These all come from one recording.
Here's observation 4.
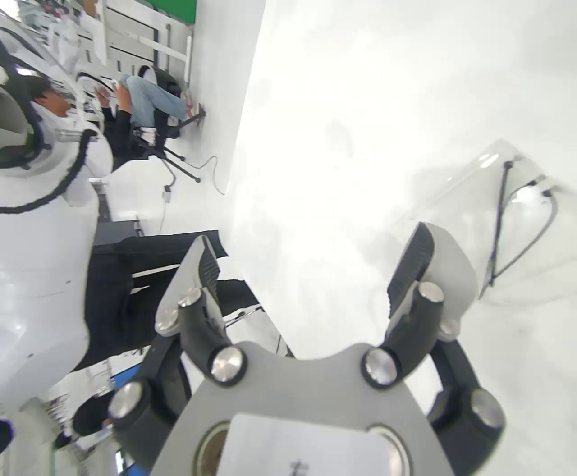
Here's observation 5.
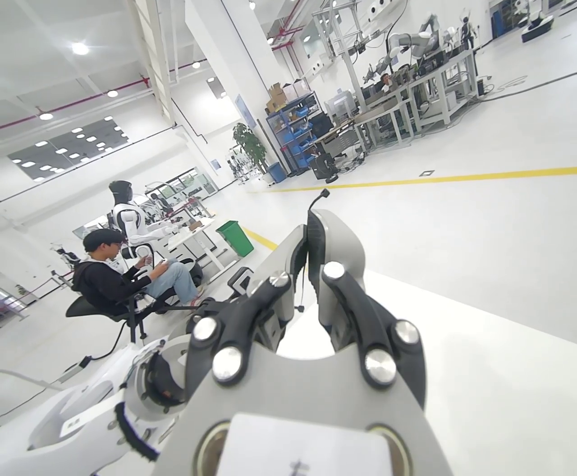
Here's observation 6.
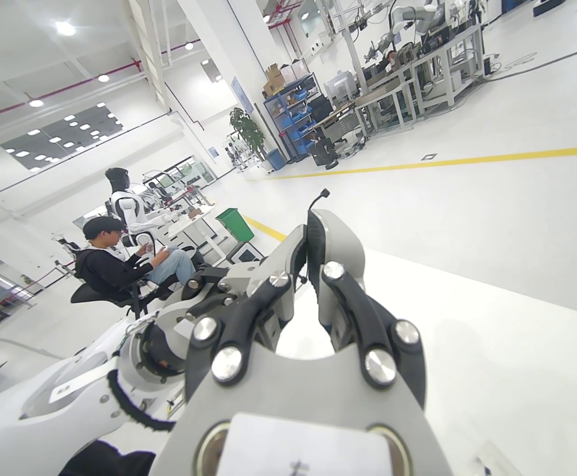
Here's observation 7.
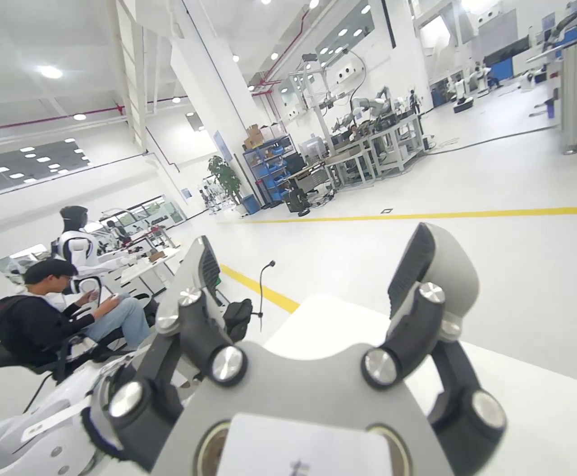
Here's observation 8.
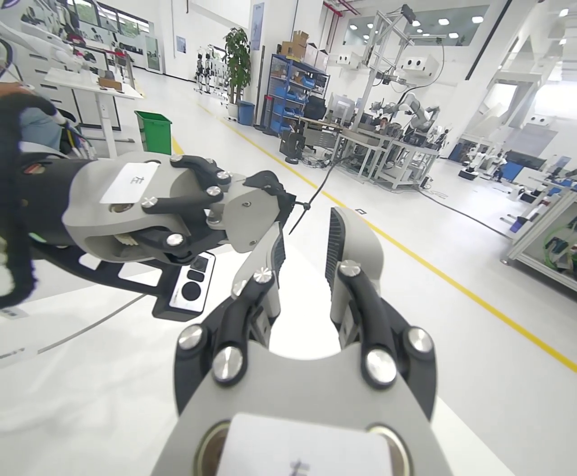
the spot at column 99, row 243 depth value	114 mm.
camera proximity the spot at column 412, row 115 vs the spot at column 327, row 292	The spot at column 327, row 292.
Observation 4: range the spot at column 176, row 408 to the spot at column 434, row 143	235 mm.
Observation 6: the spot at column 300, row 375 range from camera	57 mm.
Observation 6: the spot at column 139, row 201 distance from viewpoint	2228 mm.
